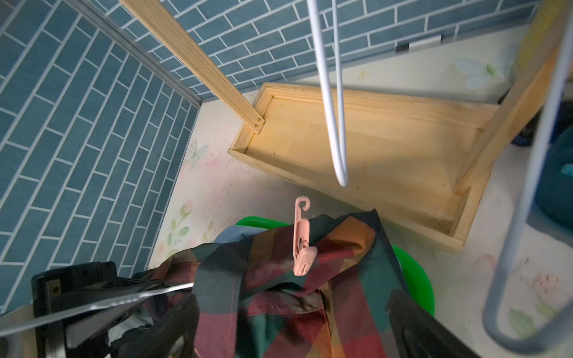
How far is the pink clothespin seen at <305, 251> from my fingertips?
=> 3.5 inches.
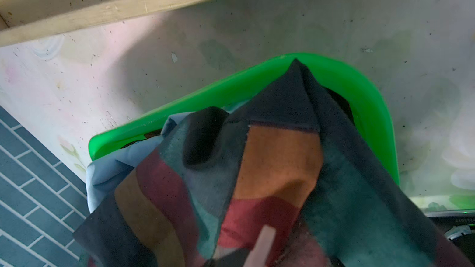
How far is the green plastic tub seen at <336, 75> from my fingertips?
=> 4.3 inches.
